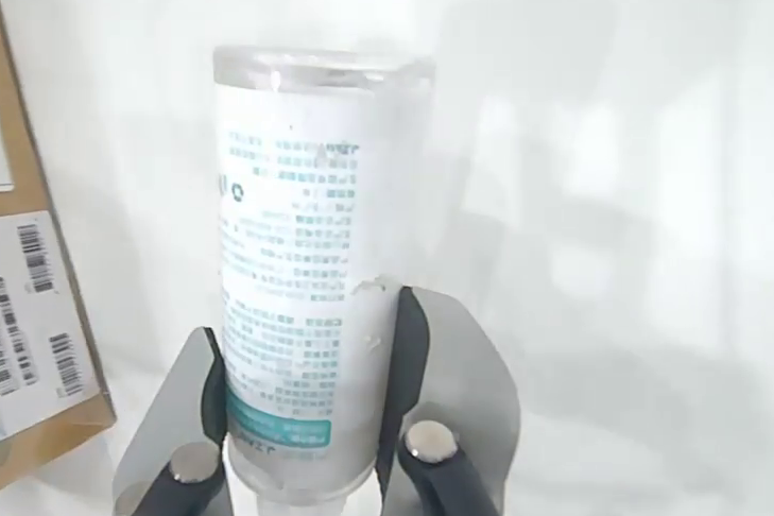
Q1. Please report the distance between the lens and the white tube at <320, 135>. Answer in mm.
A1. I'd estimate 79 millimetres.

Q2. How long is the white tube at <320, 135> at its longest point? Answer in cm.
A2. Best guess, 8 centimetres.

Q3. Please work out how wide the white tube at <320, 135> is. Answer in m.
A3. I'd say 0.03 metres.

